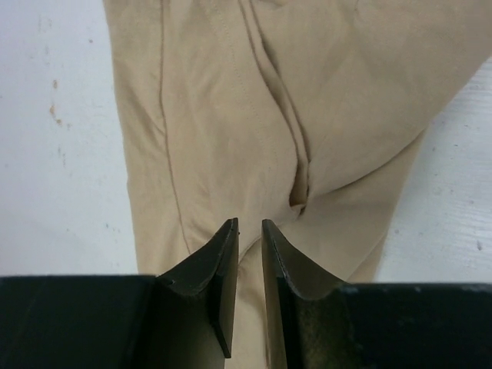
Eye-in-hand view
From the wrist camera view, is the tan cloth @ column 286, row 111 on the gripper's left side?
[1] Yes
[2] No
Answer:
2
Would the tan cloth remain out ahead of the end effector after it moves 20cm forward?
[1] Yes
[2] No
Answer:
2
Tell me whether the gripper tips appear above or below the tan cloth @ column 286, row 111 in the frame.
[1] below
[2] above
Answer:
1
